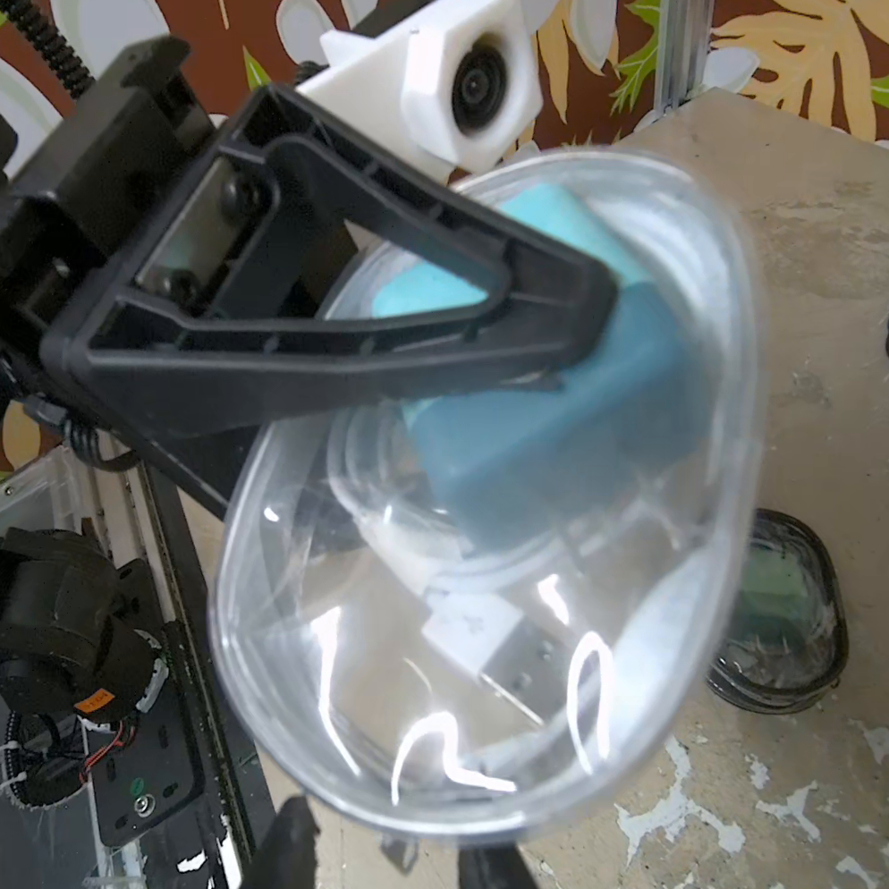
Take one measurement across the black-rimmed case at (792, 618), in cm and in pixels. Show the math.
Real size ≈ 9.9 cm
Edge pixels: (764, 714), (817, 535)
Apparent size = √((817 - 764)² + (714 - 535)²) = 187 px
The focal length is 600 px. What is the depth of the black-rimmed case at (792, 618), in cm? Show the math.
Depth = focal length · real size / apparent size = 600 · 9.9 / 187 = 31.8 cm
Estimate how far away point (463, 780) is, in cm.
7.4
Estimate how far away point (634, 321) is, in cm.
8.3
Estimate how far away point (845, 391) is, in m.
0.424
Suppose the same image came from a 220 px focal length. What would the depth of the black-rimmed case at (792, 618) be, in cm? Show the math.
Depth = focal length · real size / apparent size = 220 · 9.9 / 187 = 11.6 cm
